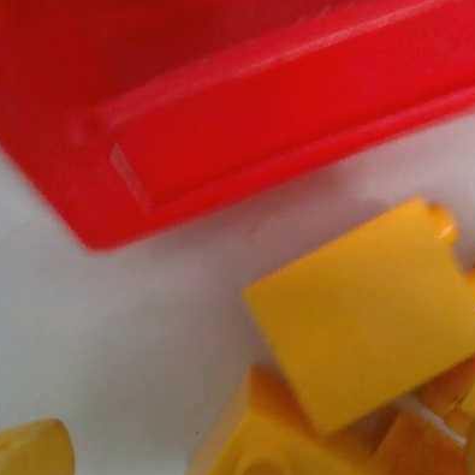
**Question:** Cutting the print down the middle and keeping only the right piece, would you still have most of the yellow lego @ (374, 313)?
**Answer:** yes

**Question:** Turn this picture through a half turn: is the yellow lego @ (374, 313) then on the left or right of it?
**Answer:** left

